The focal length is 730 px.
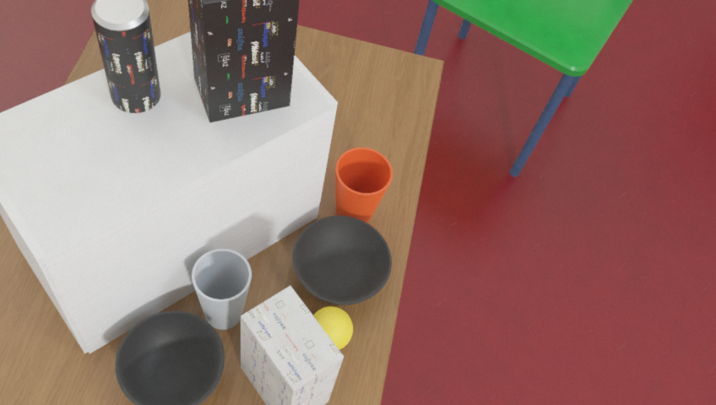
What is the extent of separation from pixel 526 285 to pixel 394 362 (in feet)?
1.39

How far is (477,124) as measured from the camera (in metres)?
2.19

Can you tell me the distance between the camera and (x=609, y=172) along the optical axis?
215.8 cm

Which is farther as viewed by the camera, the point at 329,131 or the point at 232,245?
the point at 232,245

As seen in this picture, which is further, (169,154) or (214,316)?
(214,316)

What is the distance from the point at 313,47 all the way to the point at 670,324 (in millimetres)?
1269

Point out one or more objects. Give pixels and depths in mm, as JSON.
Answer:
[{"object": "box", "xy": [288, 352], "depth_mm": 771}, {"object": "can", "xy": [127, 53], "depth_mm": 715}, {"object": "bowl", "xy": [170, 360], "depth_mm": 913}, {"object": "cup", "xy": [362, 179], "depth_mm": 1051}]

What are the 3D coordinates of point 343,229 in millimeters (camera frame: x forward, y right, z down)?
(1021, -21, 37)

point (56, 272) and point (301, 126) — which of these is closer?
point (56, 272)

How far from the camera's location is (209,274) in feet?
3.00

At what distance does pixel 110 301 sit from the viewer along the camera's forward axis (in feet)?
2.76

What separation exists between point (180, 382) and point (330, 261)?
255 millimetres

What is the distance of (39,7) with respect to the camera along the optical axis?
86.37 inches

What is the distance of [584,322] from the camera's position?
188.6cm

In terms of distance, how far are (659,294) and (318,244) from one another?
4.237 feet

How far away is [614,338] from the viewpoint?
1.87m

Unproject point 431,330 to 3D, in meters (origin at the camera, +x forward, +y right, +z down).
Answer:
(1.817, 0.183, 0.317)

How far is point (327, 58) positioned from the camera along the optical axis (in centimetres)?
121.8
